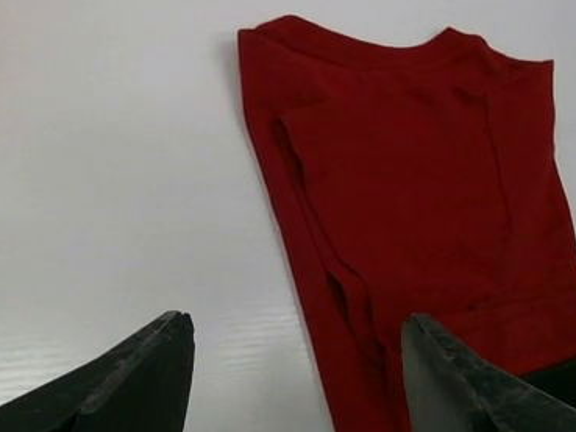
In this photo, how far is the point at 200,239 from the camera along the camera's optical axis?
0.382 metres

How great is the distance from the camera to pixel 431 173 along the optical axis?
441mm

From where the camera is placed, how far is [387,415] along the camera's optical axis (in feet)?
1.236

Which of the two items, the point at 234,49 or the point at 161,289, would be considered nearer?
the point at 161,289

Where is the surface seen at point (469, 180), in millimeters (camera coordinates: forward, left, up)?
(449, -135, 26)

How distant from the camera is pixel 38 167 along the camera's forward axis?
36.5cm

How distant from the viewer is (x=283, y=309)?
1.262 ft

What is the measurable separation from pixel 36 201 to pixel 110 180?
43 mm

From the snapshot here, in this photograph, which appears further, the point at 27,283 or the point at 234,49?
the point at 234,49

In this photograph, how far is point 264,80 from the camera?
0.424 meters

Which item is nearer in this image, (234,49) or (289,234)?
(289,234)

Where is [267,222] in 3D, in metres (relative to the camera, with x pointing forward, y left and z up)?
(0.400, 0.013, -0.004)

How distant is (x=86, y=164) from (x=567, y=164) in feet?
1.241

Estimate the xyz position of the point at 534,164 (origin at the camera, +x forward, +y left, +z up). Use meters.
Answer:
(0.475, -0.195, 0.041)

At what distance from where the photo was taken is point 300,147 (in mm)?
413

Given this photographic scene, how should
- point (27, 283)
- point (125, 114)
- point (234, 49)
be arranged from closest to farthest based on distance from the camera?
point (27, 283) < point (125, 114) < point (234, 49)

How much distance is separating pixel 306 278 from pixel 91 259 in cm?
13.1

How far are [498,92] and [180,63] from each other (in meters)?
0.251

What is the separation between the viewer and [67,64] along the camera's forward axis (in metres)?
0.392

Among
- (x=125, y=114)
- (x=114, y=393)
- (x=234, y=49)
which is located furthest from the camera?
(x=234, y=49)

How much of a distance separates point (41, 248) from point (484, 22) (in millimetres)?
397

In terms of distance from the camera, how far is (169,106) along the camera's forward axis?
15.91 inches

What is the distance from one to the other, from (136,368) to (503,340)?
0.363 m
